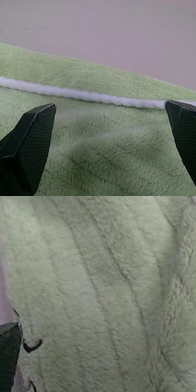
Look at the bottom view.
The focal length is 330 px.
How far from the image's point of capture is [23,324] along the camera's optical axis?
0.370ft

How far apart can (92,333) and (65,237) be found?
3.8 centimetres

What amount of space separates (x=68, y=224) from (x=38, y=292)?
0.088ft

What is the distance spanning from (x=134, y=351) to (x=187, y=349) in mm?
23

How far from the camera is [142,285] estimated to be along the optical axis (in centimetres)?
10.1

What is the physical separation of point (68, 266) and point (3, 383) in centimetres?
4.8

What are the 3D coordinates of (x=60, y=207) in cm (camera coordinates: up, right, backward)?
(3.2, -1.4, -12.2)

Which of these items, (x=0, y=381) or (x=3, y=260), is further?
(x=3, y=260)

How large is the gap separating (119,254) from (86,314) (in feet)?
0.074

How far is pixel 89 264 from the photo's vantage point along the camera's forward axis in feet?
0.372

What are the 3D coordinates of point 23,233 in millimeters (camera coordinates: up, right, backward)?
(23, -28, -125)

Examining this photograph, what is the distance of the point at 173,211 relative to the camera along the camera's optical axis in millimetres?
104

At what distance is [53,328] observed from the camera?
0.362 feet

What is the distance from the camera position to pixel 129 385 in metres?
0.094

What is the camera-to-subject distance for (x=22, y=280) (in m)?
0.119

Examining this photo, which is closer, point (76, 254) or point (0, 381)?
point (0, 381)

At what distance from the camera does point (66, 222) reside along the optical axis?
4.73 inches

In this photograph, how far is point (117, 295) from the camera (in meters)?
0.105

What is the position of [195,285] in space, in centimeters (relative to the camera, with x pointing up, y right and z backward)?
(0.2, 2.5, -8.5)

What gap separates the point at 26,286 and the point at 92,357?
0.117 feet
